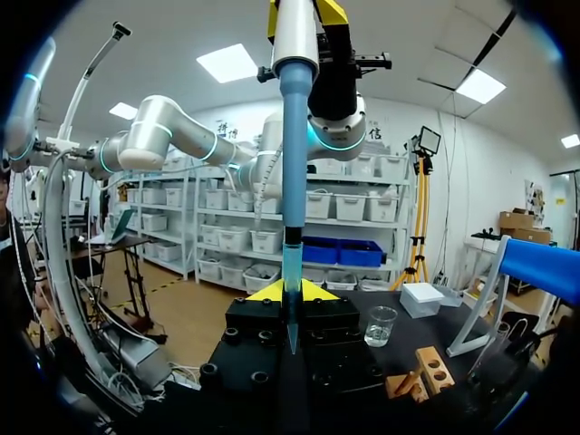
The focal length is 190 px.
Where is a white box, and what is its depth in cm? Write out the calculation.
Pixel: (349, 204)
Edges: (349, 220), (351, 195)
Apparent span = √((351 − 349)² + (220 − 195)²) = 25 px
Actual span ≈ 23.0 cm
Depth = focal length × actual span / apparent span = 190 × 23.0 / 25 = 174.8 cm
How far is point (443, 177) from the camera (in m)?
1.947
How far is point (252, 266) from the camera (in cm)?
205.5
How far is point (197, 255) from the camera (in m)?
2.109
